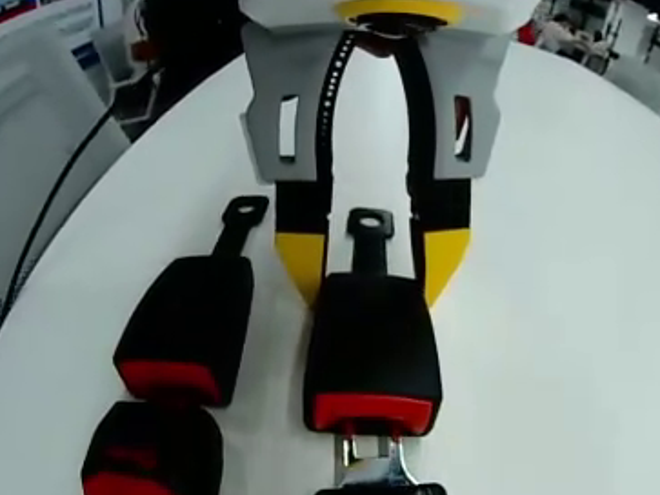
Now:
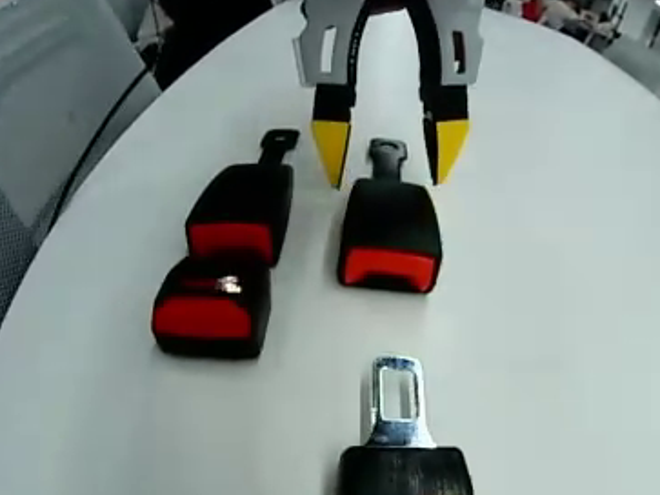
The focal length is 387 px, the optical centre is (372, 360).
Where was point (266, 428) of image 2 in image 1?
out of view
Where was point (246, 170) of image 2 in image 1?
[194, 268]
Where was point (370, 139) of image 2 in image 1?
[349, 210]
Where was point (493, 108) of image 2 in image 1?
[497, 153]
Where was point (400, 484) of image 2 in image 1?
moved
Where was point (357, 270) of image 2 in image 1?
[328, 415]
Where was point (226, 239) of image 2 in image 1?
[163, 377]
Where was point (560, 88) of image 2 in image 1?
[566, 121]
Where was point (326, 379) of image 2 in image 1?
out of view
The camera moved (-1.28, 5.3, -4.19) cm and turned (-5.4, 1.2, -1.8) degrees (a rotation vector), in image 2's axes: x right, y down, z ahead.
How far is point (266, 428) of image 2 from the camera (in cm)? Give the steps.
Same point in image 1: out of view, so can't triangulate
Depth ~ 16.1 cm
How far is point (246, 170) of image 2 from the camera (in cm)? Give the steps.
Same point in image 1: (194, 268)
Lens distortion: too large to triangulate
Depth ~ 20.5 cm
